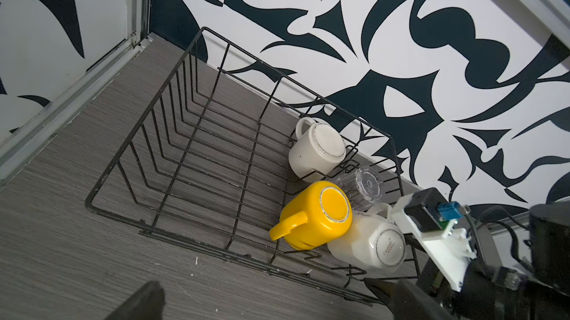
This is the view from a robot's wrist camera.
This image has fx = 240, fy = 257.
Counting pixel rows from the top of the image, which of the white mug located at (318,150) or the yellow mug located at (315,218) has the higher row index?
the yellow mug
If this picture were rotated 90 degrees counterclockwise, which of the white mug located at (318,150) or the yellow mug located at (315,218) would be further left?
the white mug
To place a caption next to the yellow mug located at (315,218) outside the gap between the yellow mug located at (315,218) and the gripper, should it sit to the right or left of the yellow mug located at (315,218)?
right
